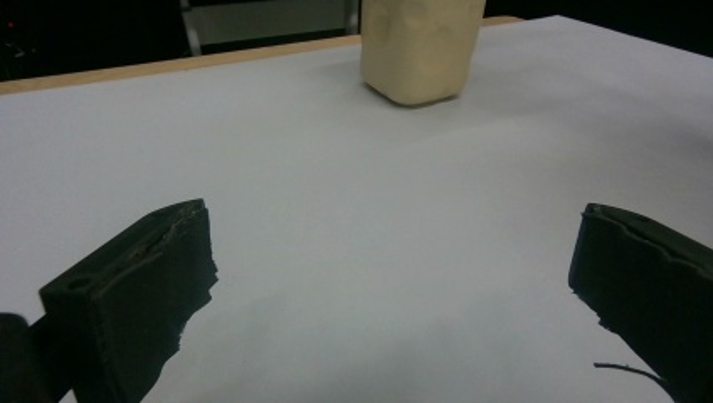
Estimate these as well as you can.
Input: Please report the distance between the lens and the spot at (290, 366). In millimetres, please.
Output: ~147 millimetres
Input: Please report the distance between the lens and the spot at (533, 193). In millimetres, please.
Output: ~238 millimetres
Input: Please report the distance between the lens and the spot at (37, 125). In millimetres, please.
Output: ~279 millimetres
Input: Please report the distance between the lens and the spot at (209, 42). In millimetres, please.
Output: ~1576 millimetres
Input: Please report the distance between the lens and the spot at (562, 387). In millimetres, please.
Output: ~144 millimetres
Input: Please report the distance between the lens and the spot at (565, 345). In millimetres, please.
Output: ~158 millimetres
